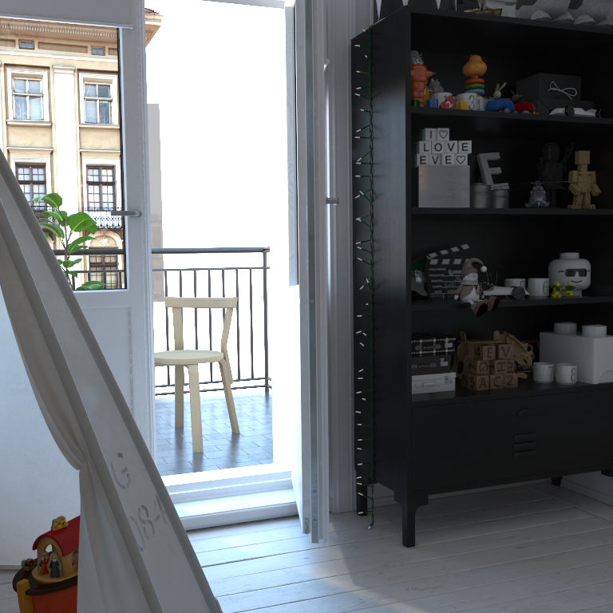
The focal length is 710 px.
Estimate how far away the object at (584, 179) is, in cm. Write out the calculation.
Opposite edges: (584, 150), (584, 208)
Actual size ≈ 21.0 cm
Apparent size = 208 − 150 = 58 px
Depth = focal length × actual size ÷ apparent size = 710 × 21.0 ÷ 58 = 257.1 cm
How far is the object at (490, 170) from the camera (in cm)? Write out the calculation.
Opposite edges: (490, 152), (490, 186)
Actual size ≈ 12.5 cm
Apparent size = 186 − 152 = 34 px
Depth = focal length × actual size ÷ apparent size = 710 × 12.5 ÷ 34 = 261.0 cm
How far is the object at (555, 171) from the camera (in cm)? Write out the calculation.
Opposite edges: (570, 143), (553, 207)
Actual size ≈ 24.3 cm
Apparent size = √((570 − 553)² + (207 − 143)²) = 66 px
Depth = focal length × actual size ÷ apparent size = 710 × 24.3 ÷ 66 = 261.4 cm
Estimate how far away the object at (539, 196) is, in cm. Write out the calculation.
Opposite edges: (471, 205), (592, 205)
Actual size ≈ 42.7 cm
Apparent size = 592 − 471 = 121 px
Depth = focal length × actual size ÷ apparent size = 710 × 42.7 ÷ 121 = 250.6 cm
